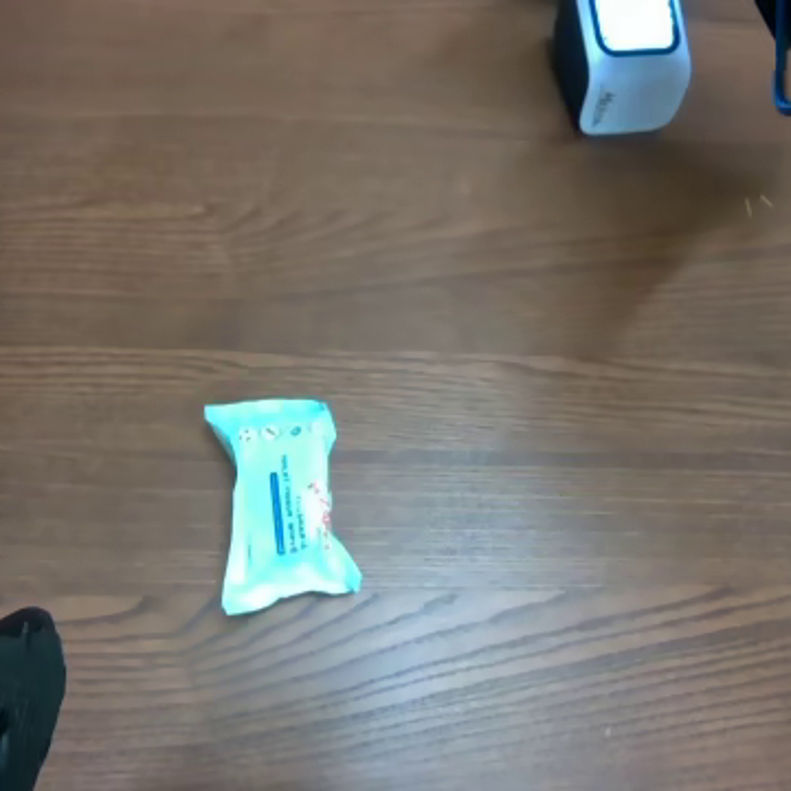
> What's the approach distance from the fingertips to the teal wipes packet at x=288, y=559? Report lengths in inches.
9.7 inches in the pointing direction.
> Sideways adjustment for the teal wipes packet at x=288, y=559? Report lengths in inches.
It comes to 3.0 inches left.
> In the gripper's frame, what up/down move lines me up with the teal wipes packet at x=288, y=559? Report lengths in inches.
It's 7.2 inches down in the gripper's frame.
